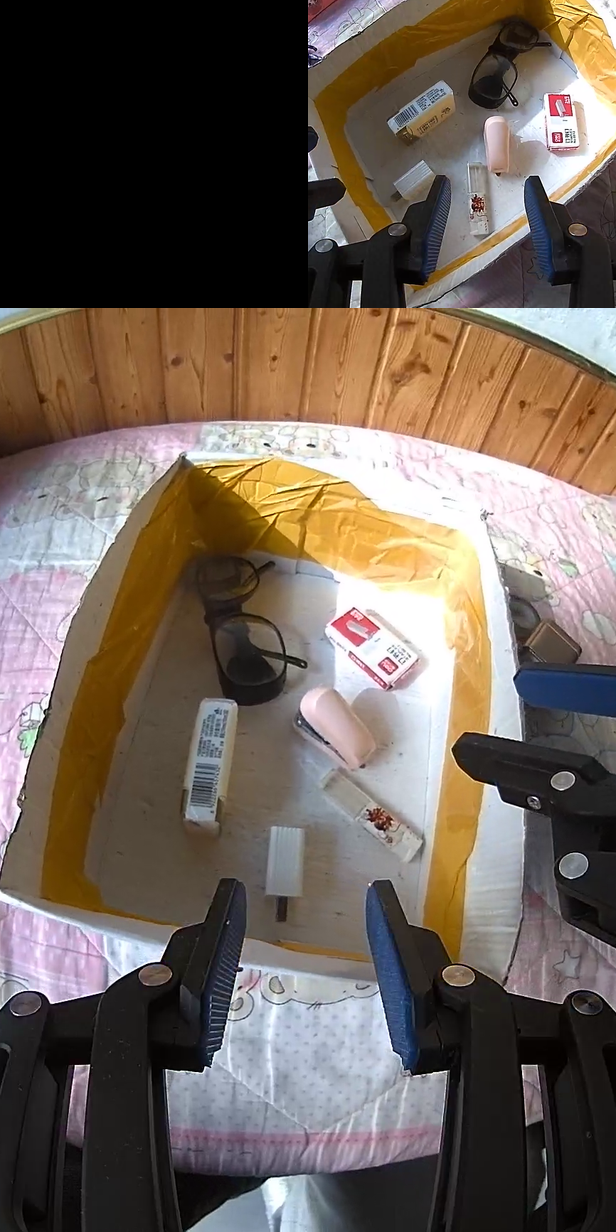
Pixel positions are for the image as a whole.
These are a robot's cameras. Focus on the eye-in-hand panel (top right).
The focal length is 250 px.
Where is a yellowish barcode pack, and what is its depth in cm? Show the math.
Location: (422, 115)
Opposite edges: (395, 135), (453, 92)
Apparent size = √((453 - 395)² + (135 - 92)²) = 72 px
True size ≈ 7.5 cm
Depth = focal length × true size / apparent size = 250 × 7.5 / 72 = 26.0 cm
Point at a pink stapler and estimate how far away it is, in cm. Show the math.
Location: (497, 143)
Opposite edges: (496, 116), (496, 174)
Apparent size = 174 - 116 = 58 px
True size ≈ 6.2 cm
Depth = focal length × true size / apparent size = 250 × 6.2 / 58 = 26.7 cm
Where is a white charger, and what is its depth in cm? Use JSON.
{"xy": [414, 179], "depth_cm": 24.5}
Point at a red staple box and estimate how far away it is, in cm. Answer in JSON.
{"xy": [562, 122], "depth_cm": 28.9}
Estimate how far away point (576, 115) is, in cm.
29.2
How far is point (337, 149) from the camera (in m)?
0.23
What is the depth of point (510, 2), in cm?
31.1
